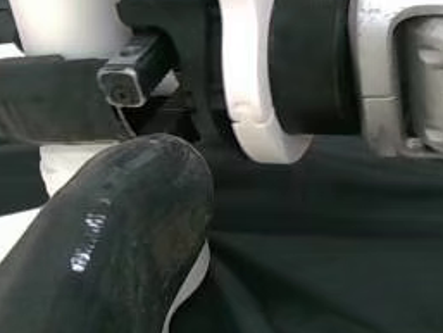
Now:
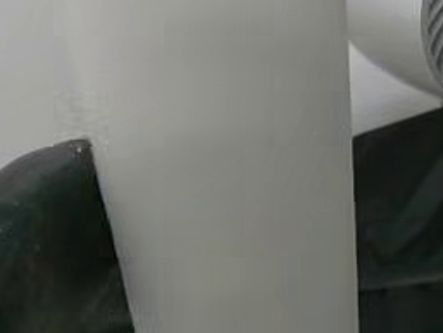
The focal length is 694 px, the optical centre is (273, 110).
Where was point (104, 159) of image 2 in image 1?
moved
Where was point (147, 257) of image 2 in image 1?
moved
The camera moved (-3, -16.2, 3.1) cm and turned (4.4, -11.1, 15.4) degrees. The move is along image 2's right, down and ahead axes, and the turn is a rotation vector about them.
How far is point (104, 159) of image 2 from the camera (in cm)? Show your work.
In image 1: it moved, so can't triangulate
Depth ≈ 8.1 cm
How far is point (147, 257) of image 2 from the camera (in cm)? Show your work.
In image 1: it moved, so can't triangulate
Depth ≈ 8.3 cm
